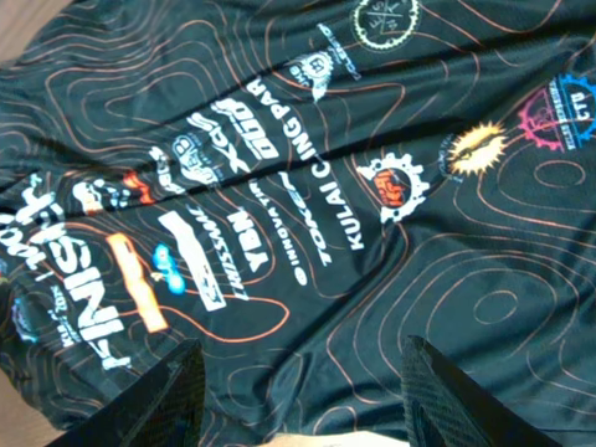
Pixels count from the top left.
Query: Answer this for the image: point (x=457, y=411) closer to the camera than the jersey at pixel (x=342, y=186)? Yes or no?
Result: Yes.
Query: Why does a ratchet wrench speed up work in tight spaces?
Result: It turns the fastener in one direction and swings back freely, so it needn't be lifted off and repositioned.
Query: Give the depth of point (x=415, y=70) relative to the camera.
Result: 25.5 cm.
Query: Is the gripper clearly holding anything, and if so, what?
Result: Nothing is clearly held
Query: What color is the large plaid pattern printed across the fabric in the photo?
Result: There is no plaid pattern; the fabric is printed with thin, wavy contour-like lines.
Query: Please identify which of point (x=139, y=318) and point (x=466, y=171) is nearest the camera.
Result: Point (x=466, y=171).
Query: Depth reading at point (x=545, y=27)?
Result: 22.5 cm.
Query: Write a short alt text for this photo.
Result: A dark, wrinkled garment covered with sponsor logos and wavy lines lies spread out below two dark gripper fingers.
